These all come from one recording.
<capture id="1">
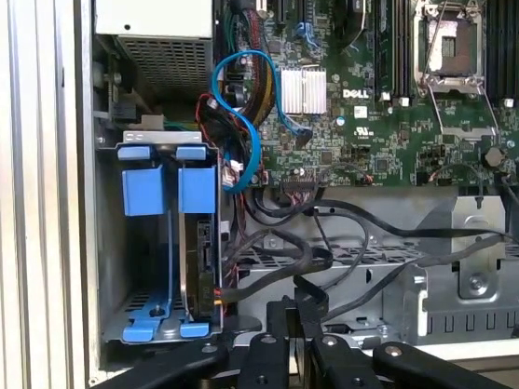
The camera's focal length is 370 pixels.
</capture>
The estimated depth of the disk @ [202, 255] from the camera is 220mm.
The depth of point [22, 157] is 350mm.
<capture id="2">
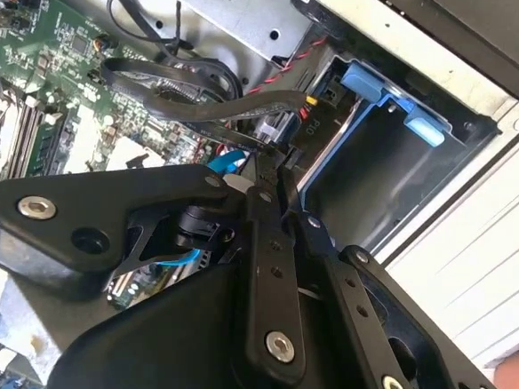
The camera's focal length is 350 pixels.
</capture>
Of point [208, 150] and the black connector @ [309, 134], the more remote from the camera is point [208, 150].
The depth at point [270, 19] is 184mm.
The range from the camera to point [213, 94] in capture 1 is 268mm.
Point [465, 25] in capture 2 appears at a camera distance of 114mm.
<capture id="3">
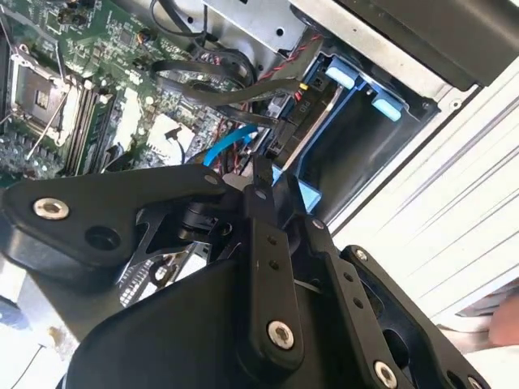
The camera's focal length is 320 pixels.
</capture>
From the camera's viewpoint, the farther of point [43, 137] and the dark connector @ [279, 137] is point [43, 137].
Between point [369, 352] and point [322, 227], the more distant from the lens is point [322, 227].
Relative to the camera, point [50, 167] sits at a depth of 423mm.
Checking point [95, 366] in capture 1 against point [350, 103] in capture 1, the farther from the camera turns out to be point [350, 103] in capture 1.
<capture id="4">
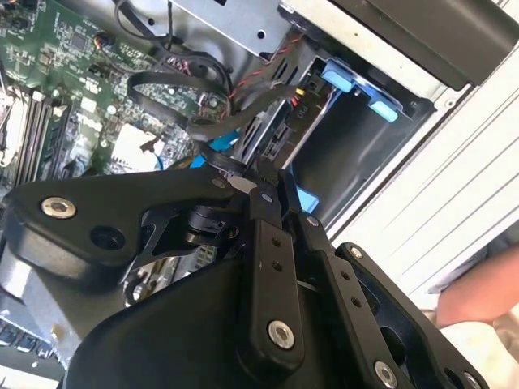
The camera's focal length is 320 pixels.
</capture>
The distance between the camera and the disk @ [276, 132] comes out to 193mm.
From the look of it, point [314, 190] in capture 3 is 212mm from the camera.
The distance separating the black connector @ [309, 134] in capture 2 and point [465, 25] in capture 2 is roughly 67mm.
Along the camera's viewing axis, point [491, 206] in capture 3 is 356mm out.
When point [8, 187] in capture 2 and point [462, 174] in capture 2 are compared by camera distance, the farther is point [462, 174] in capture 2.
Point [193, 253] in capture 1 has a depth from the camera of 219mm.
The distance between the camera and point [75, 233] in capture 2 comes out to 70mm.
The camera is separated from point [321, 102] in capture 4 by 181mm.
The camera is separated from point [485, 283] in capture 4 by 588mm.
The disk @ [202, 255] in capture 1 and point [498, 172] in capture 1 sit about 338mm from each other.
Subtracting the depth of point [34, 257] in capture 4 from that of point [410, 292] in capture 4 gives 415mm.
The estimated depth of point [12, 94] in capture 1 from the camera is 348mm.
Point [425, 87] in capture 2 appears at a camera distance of 133mm.
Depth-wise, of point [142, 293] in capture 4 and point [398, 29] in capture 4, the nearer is point [398, 29] in capture 4.
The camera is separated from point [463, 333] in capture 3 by 590mm.
